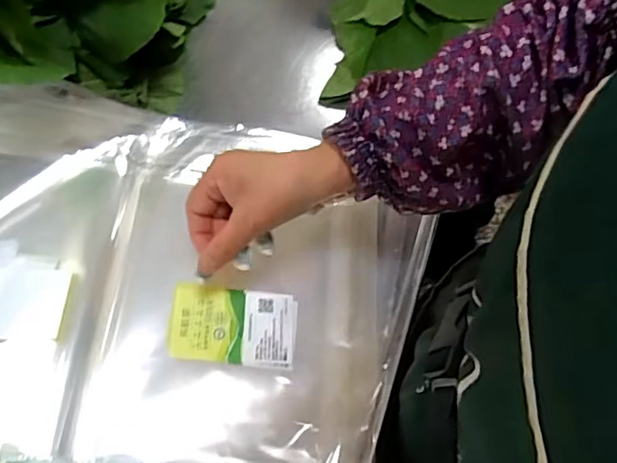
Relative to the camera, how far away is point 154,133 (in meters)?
0.528

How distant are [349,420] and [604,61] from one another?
0.297 meters

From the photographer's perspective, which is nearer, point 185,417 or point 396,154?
point 396,154

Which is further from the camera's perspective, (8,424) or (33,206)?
(33,206)

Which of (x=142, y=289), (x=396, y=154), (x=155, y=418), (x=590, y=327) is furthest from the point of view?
(x=142, y=289)

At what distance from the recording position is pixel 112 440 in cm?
38.7

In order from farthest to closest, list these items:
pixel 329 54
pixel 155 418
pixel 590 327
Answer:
pixel 329 54
pixel 155 418
pixel 590 327

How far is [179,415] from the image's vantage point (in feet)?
1.343

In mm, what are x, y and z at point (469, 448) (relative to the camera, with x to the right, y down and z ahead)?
(74, 103, 266)

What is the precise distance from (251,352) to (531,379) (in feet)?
0.882

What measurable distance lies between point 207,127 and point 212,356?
23.8 cm

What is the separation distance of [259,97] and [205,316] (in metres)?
0.263

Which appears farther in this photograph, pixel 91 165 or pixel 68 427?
pixel 91 165

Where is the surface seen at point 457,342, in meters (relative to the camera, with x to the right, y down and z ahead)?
(0.084, 0.065, 0.326)

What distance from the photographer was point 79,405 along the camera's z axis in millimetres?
396

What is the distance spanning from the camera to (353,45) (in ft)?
1.945

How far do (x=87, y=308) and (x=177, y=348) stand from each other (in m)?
0.083

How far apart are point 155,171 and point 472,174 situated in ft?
0.933

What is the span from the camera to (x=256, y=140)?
0.539 meters

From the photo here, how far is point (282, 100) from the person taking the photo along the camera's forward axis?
58.3 centimetres

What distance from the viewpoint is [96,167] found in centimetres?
48.1

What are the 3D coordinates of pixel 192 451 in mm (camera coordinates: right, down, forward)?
(-88, 166, 396)

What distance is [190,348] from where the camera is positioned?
432mm
